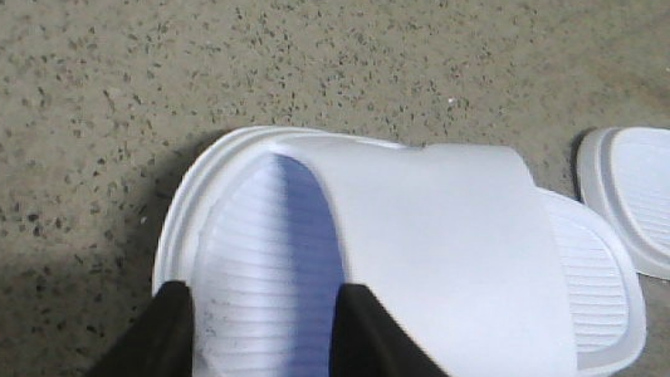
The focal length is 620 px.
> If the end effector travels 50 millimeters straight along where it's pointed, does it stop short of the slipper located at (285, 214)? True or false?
true
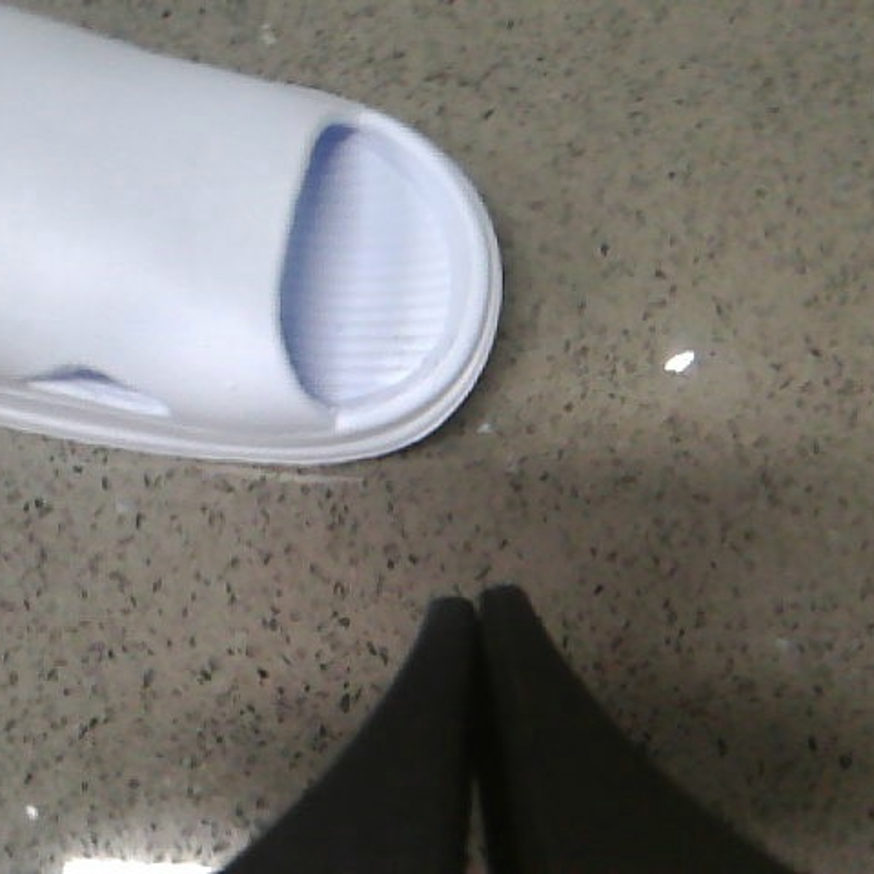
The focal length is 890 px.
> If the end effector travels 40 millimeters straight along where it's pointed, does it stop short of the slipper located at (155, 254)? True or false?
true
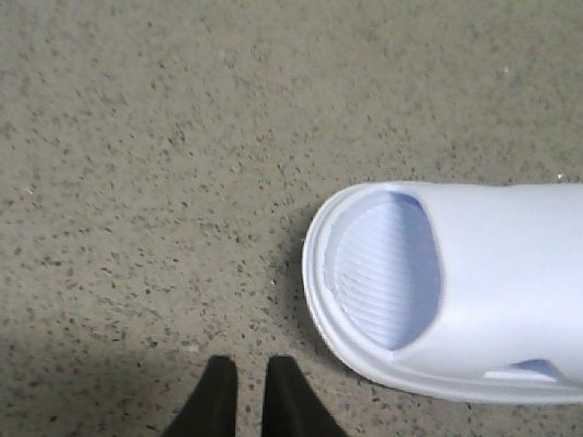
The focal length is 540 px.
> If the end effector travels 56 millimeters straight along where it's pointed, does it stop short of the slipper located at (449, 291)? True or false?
true
